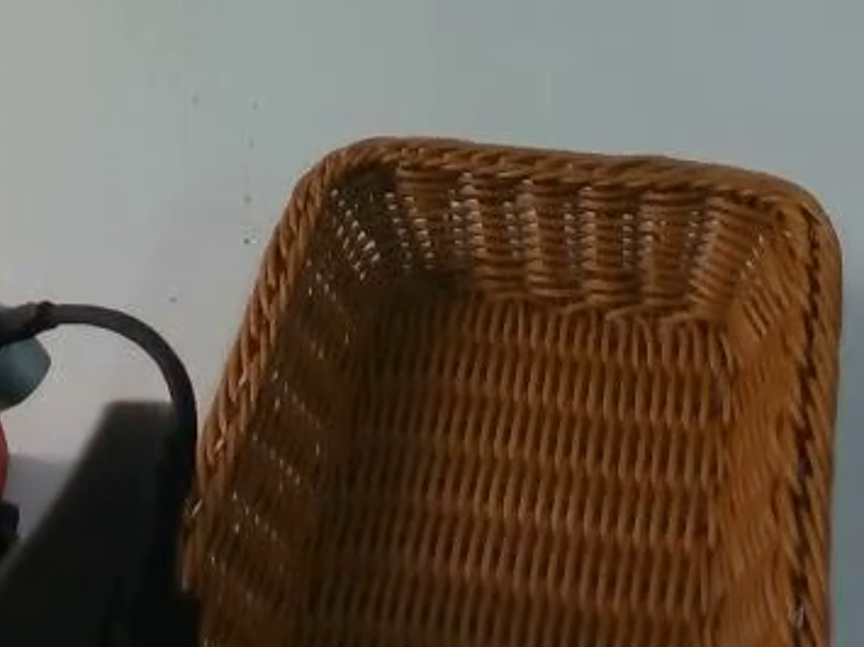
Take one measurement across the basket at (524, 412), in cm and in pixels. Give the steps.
Real size ≈ 18.6 cm
Opposite edges: (217, 396), (833, 396)
Size in pixels = 833 − 217 = 616 px
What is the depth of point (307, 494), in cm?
51.1
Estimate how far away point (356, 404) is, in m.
0.549
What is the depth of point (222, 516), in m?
0.455
